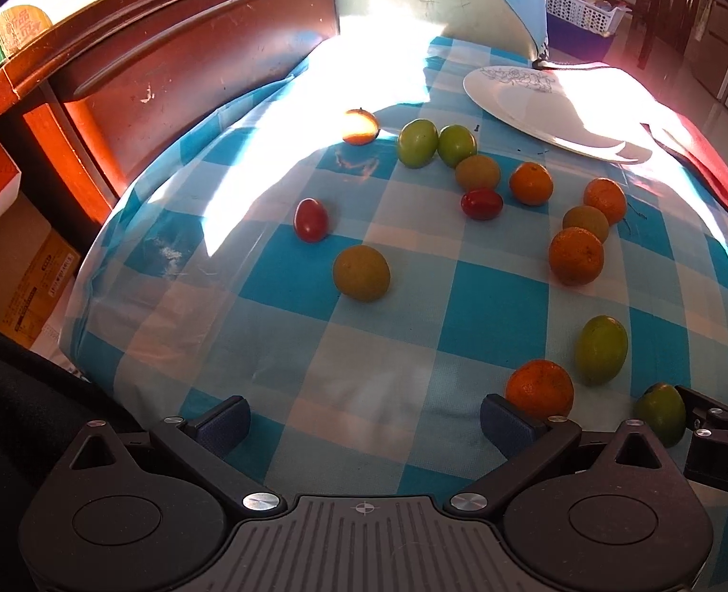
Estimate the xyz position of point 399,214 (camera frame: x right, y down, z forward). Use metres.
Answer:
(0.022, -0.051, 0.218)

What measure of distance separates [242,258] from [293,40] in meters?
0.344

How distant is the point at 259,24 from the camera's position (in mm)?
292

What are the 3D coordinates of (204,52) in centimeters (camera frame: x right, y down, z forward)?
(-14.6, -22.6, 24.5)

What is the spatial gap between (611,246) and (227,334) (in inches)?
9.72

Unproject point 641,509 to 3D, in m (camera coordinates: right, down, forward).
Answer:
(0.054, 0.040, 0.043)

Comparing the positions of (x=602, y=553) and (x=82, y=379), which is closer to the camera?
(x=602, y=553)

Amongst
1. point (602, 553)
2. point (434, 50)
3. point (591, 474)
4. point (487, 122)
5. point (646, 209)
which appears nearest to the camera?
point (602, 553)

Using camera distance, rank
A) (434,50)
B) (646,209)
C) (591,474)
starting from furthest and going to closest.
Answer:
(434,50) > (646,209) > (591,474)

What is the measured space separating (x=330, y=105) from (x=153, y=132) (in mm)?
166

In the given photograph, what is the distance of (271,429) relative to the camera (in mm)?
150

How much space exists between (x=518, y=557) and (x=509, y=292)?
0.158 m

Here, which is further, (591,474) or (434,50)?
(434,50)

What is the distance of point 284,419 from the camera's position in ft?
0.502

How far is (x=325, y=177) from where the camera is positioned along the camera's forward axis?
9.55 inches

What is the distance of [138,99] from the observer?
0.205m

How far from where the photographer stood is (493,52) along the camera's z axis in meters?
0.396

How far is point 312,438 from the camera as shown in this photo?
148 millimetres

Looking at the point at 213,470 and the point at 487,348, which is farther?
the point at 487,348

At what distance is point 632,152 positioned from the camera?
23.7cm

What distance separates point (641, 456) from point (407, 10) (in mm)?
584

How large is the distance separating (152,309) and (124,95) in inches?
6.62

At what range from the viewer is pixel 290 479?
0.452 feet
